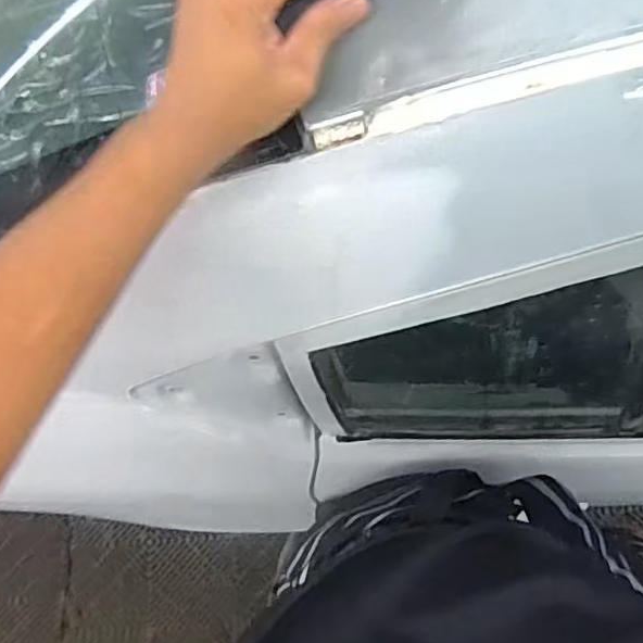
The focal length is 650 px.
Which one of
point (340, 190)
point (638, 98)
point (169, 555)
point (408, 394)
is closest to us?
point (638, 98)

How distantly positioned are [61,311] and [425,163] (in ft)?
0.661

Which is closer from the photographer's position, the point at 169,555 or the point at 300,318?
the point at 300,318

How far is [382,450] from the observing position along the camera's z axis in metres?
0.735

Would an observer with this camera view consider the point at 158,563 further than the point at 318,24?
Yes

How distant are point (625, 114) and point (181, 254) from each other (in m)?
0.300

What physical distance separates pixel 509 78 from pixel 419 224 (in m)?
0.100

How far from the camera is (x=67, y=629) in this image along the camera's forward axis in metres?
1.696

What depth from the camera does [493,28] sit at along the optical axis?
1.107ft

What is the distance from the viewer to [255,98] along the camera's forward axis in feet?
1.128

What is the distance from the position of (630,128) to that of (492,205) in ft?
0.288

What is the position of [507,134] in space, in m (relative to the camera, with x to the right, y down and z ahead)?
(0.105, -0.106, 0.342)

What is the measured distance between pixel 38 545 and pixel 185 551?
1.120 feet

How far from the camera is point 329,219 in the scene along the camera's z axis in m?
0.403

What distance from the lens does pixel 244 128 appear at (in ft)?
1.159

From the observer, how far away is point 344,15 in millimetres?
349

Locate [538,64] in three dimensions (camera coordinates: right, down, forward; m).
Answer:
(0.120, -0.143, 0.332)

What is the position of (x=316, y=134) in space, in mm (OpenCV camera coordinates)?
(-2, -119, 400)

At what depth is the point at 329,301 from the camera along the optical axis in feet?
1.510

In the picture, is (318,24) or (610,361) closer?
(318,24)

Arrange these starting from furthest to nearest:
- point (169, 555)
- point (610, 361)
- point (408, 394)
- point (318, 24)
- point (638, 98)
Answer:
1. point (169, 555)
2. point (408, 394)
3. point (610, 361)
4. point (318, 24)
5. point (638, 98)

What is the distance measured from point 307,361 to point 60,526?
1389mm

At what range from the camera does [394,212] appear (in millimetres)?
385
